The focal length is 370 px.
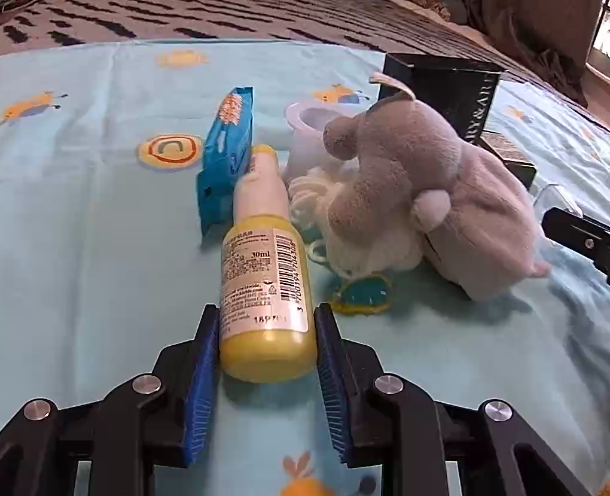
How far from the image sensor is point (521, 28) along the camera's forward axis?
1.04 m

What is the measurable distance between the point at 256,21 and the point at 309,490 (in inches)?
26.43

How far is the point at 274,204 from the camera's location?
14.4 cm

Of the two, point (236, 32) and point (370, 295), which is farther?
point (236, 32)

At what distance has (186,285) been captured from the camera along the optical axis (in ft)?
0.48

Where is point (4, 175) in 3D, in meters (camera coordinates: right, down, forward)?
(-0.188, -0.043, 0.171)

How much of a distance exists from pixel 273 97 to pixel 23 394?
0.29 m

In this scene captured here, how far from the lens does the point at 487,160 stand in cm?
13.8

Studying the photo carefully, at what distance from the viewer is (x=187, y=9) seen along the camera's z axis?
63.8cm

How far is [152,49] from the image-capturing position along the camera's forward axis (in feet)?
1.22

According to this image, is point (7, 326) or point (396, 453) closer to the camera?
point (396, 453)

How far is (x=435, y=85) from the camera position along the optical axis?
16.2 centimetres

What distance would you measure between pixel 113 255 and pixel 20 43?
0.51 meters

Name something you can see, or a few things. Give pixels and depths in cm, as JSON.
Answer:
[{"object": "yellow bottle", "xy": [266, 293], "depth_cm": 11.1}]

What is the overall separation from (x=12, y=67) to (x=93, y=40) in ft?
0.45

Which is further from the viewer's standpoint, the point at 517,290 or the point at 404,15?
the point at 404,15

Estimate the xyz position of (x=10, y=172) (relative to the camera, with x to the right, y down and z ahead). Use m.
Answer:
(-0.185, -0.045, 0.175)

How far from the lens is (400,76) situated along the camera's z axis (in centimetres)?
15.7
